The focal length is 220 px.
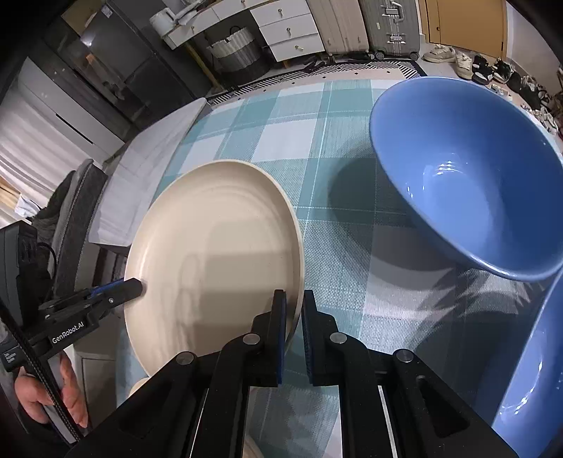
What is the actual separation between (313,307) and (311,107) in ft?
0.88

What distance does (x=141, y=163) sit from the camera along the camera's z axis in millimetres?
601

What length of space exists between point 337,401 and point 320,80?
1377mm

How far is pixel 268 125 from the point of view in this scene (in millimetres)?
269

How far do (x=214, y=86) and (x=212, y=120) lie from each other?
1.62 m

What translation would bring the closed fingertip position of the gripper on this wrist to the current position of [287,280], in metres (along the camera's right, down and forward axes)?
(-0.004, -0.013, 0.010)

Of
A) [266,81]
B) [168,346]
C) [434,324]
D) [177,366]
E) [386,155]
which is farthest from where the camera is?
[266,81]

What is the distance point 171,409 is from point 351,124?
285 mm

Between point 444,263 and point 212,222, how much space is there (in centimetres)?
19.8

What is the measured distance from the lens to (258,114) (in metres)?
0.29

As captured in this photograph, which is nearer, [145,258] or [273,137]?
[145,258]

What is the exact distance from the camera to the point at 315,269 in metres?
0.18

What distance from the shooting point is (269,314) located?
101mm

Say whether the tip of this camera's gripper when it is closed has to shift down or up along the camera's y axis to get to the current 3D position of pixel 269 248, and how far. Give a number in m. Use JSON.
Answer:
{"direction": "up", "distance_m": 0.034}

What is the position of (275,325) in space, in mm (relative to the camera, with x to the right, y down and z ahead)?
(-7, 35, 89)

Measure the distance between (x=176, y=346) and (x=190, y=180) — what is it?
151mm

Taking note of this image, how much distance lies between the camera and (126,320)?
0.502 feet

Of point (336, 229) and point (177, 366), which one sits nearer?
point (177, 366)

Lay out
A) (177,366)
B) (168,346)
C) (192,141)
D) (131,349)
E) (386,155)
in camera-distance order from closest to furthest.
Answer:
(177,366), (386,155), (168,346), (131,349), (192,141)

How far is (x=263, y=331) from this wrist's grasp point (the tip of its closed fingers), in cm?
4.3

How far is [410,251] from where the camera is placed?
0.518 feet

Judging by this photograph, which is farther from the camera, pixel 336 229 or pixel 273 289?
pixel 336 229

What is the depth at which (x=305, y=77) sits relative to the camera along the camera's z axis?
41.00 inches

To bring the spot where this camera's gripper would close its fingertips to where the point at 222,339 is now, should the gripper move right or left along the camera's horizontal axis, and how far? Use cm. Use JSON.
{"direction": "left", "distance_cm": 5.3}

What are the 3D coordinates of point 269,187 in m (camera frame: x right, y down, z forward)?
(-0.016, -0.041, 0.152)

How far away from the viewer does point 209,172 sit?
17.4 centimetres

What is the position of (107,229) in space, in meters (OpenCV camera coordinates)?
(-0.645, -0.054, 0.552)
